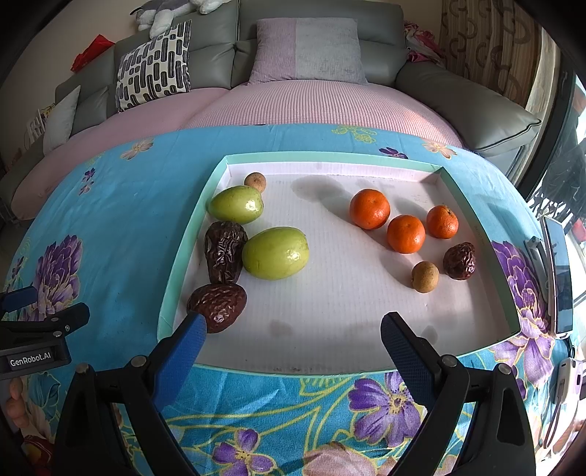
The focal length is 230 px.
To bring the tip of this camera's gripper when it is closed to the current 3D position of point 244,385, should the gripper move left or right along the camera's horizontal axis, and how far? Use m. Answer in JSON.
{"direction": "left", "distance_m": 0.034}

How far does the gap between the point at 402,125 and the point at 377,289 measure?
1.418 ft

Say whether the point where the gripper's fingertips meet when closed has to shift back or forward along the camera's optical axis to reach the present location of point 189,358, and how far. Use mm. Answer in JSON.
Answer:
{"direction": "back", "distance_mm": 48}

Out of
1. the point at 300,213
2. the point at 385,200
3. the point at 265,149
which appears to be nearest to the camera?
the point at 385,200

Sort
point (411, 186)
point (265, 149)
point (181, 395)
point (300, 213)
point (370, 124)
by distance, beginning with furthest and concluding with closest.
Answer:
point (370, 124), point (265, 149), point (411, 186), point (300, 213), point (181, 395)

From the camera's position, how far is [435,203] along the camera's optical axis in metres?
0.238

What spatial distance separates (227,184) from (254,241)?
0.130 m

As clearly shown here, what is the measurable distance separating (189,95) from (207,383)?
0.913 meters

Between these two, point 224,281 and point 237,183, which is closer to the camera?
point 224,281

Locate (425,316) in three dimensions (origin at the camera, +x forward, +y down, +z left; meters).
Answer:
(0.158, 0.054, -0.111)

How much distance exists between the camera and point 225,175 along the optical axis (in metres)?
0.255

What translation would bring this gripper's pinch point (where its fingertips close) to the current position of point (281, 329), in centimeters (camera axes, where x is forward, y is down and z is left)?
(3.1, 2.1, 0.9)

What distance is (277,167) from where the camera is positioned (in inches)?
10.39

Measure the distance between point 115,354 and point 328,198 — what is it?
0.269 m

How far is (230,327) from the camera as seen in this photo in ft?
0.528

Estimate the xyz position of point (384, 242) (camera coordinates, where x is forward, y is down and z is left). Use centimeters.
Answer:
(20.3, -0.8, -8.9)

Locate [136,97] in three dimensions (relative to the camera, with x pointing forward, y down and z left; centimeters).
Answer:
(60.3, -64.6, 65.1)

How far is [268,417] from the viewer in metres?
0.121

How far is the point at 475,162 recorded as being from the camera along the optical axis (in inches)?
12.53

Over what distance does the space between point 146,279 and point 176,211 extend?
3.70 inches

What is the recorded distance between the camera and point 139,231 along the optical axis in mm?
224

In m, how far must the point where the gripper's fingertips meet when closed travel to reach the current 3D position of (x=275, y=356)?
0.045

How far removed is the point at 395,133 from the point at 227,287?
0.404 metres

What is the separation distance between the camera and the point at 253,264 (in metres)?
0.159

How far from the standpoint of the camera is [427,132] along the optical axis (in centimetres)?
40.6

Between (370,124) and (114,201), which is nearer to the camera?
(114,201)

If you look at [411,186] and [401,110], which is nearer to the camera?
[411,186]
